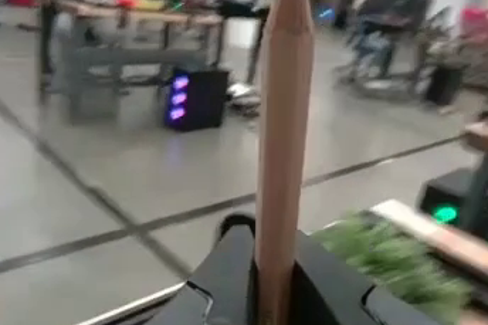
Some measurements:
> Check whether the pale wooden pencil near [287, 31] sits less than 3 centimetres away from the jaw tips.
no
